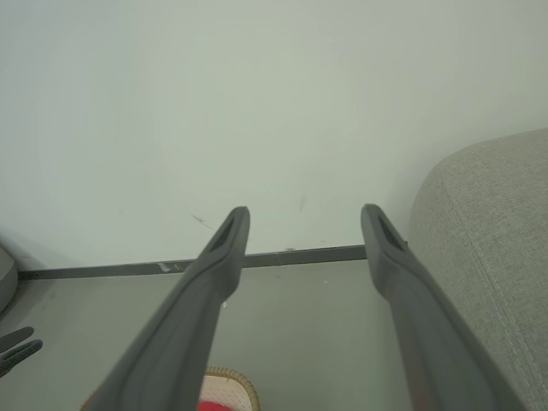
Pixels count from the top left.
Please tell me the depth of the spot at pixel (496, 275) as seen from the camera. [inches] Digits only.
7.9

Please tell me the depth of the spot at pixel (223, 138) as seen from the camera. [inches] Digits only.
20.5

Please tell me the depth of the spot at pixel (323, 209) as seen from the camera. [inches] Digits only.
22.9

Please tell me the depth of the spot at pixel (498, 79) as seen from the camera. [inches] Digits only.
14.4

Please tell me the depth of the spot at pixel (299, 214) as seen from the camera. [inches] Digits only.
23.7

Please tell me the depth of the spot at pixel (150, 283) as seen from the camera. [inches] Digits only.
32.4

